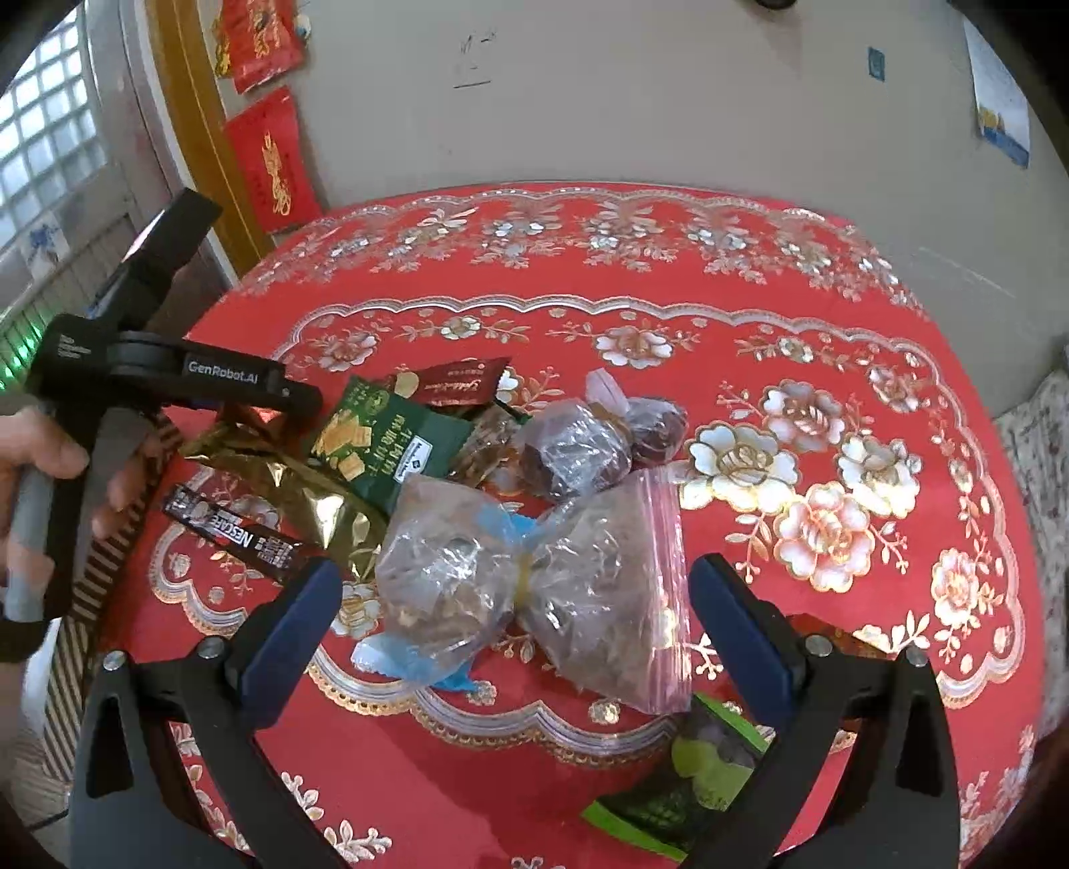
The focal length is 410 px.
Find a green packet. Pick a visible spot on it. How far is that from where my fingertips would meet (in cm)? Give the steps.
Where the fingertips would meet: pixel (516, 551), depth ≈ 12.9 cm
Green packet: pixel (376, 438), depth ≈ 18.1 cm
Ahead = object depth − fingertip depth = 18.1 − 12.9 = 5.2 cm
Right of the fingertips ≈ -6.3 cm
Down from the fingertips ≈ -3.6 cm
Distance = √(ahead² + right² + down²) = √(5.2² + (-6.3)² + (-3.6)²) = 8.9 cm
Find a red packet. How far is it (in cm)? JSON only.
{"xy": [265, 140], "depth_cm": 46.3}
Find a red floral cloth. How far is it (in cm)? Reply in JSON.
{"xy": [840, 462], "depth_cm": 17.1}
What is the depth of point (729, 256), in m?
0.309
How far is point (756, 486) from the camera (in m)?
0.174
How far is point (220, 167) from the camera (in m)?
0.470
